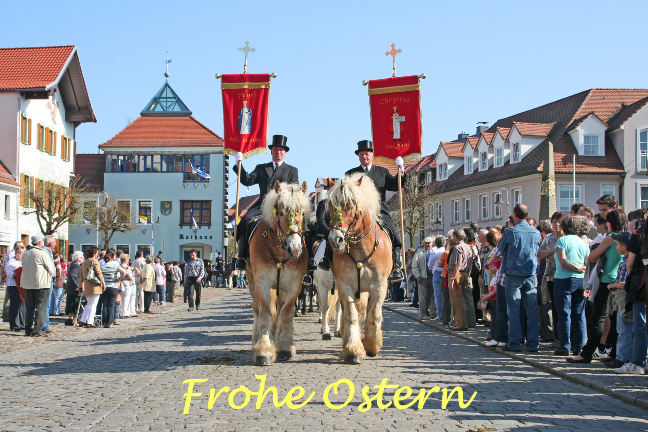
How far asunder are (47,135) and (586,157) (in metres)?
32.6

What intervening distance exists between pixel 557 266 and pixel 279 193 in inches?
160

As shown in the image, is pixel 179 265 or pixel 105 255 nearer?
pixel 105 255

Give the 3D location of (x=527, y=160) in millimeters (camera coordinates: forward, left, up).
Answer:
(42031, -13007, 3575)

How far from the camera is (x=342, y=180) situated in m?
8.87

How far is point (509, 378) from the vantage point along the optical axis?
7.55 meters

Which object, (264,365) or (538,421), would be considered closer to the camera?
(538,421)

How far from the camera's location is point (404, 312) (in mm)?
18719

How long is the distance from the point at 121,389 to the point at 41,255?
23.5 ft

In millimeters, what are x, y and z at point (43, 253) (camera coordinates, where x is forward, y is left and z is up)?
(13258, 5671, -764)

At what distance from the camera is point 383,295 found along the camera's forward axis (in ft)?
29.6

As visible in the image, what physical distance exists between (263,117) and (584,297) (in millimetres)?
6424

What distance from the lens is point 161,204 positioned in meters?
57.7

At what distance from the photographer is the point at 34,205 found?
3509cm

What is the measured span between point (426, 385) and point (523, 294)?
3381mm

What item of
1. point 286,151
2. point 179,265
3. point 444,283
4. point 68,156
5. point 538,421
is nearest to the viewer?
point 538,421

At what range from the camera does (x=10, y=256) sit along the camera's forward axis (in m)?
15.7

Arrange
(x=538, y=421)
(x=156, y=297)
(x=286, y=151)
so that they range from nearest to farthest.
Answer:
(x=538, y=421) → (x=286, y=151) → (x=156, y=297)

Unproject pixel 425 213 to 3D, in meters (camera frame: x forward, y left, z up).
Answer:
(46.34, -7.19, 0.16)

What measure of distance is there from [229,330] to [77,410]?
8.30 metres

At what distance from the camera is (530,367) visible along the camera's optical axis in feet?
27.9

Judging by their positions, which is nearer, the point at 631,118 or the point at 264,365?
the point at 264,365

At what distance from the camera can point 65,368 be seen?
8828 mm
